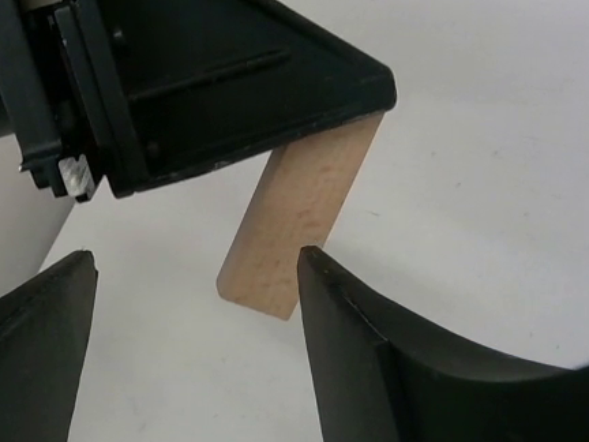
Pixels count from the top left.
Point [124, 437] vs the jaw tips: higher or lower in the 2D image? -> lower
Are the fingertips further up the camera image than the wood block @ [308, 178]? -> no
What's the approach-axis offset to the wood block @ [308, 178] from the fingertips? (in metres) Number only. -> 0.023
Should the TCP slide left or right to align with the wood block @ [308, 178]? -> right
